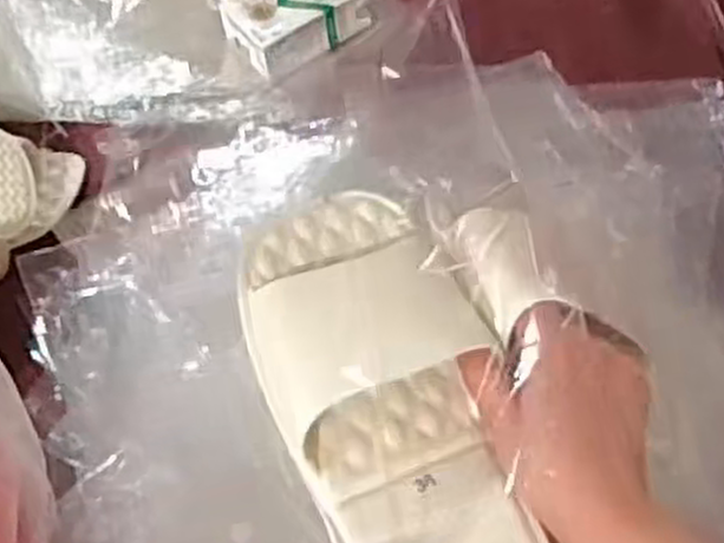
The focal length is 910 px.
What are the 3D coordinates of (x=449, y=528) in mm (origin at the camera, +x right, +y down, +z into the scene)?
(41, 119, 417)

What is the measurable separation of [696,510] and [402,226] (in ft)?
0.765

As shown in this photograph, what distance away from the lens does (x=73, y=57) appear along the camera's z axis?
789 millimetres

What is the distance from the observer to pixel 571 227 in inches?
23.48

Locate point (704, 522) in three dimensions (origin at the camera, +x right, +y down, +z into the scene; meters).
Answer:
(0.193, 0.142, 0.499)

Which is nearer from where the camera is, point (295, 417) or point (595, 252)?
point (295, 417)

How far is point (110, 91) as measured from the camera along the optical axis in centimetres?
77.5

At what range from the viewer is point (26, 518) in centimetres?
51.4

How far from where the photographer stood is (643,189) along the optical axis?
2.092 ft

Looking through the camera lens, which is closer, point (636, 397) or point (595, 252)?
point (636, 397)

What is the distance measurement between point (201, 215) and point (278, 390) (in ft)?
0.828

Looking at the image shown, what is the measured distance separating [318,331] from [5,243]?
334 millimetres

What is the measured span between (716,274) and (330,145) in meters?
0.303

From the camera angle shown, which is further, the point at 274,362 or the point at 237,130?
the point at 237,130

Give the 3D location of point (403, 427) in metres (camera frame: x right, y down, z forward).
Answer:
(0.021, 0.079, 0.456)

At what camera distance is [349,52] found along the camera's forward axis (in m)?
0.796

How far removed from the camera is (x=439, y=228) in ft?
1.729

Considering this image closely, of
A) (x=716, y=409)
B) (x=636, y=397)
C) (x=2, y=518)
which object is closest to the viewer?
(x=636, y=397)

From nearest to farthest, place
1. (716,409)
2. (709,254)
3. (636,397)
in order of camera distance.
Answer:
(636,397) < (716,409) < (709,254)

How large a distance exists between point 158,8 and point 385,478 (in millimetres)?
520

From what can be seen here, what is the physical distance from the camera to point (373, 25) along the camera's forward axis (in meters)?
0.804

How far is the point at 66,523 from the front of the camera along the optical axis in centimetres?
54.5

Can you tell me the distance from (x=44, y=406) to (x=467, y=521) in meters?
0.336
